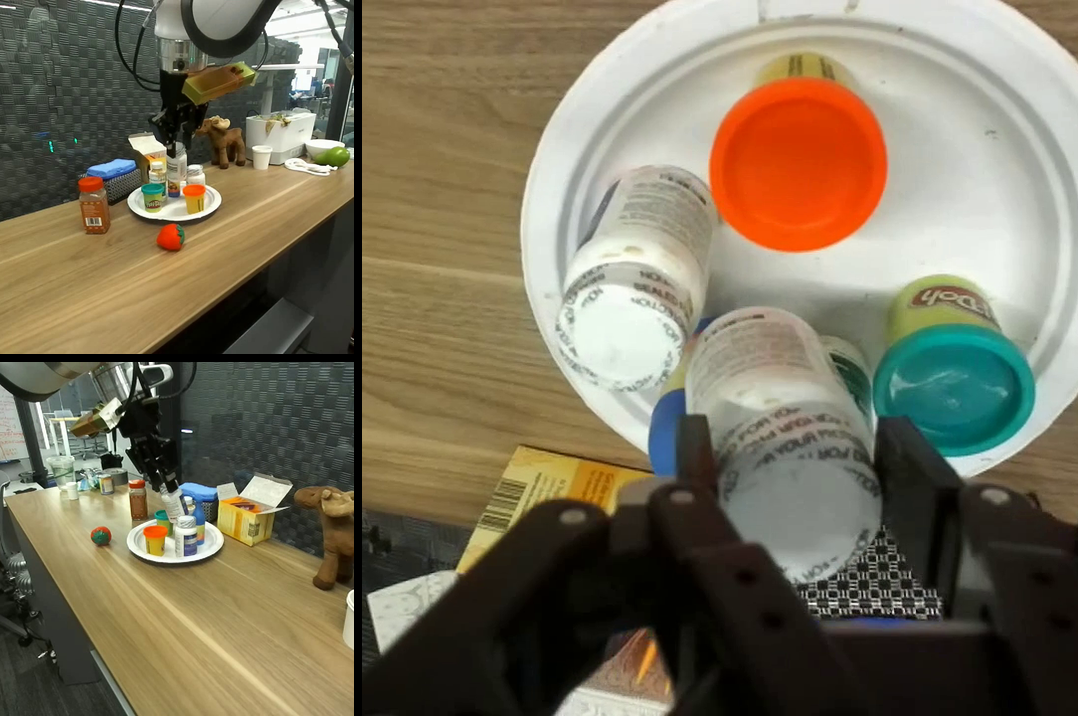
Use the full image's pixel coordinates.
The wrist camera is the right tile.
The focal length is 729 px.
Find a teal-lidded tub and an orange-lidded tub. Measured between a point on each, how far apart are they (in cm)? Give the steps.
Teal-lidded tub: at (954, 387), depth ≈ 24.1 cm
Orange-lidded tub: at (798, 164), depth ≈ 21.0 cm
Gap across the image ≈ 8.7 cm
Depth gap = 24.1 − 21.0 = 3.1 cm
Total distance = √(gap across the image² + depth gap²) = √(8.7² + 3.1²) = 9.2 cm
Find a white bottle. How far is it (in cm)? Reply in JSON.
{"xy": [646, 260], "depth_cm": 21.8}
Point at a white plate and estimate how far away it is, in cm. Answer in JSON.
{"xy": [1003, 210], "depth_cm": 25.7}
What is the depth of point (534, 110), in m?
0.271
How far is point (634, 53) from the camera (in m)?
0.231
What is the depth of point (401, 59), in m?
0.270
